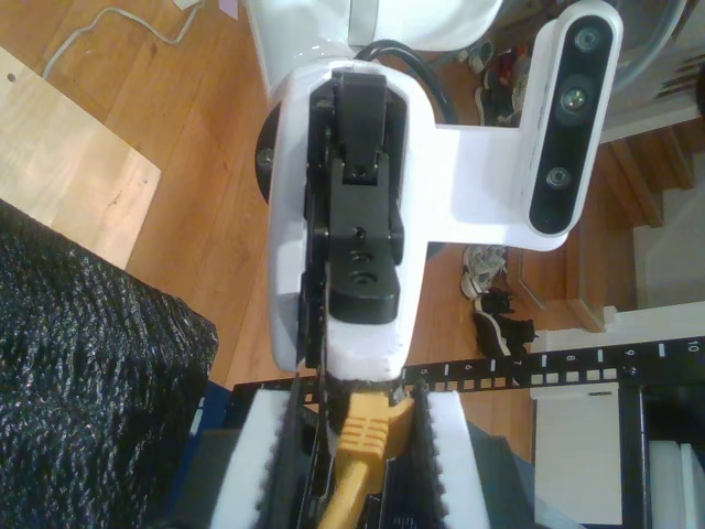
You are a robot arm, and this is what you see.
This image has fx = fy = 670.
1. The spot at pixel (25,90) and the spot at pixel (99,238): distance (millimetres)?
about 152 mm
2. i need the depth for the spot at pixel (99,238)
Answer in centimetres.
about 67.3 cm
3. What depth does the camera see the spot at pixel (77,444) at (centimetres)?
about 52.8 cm
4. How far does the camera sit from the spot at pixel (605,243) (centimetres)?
about 378.9 cm
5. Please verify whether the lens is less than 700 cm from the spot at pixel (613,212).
yes
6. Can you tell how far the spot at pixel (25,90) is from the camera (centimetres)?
about 63.3 cm
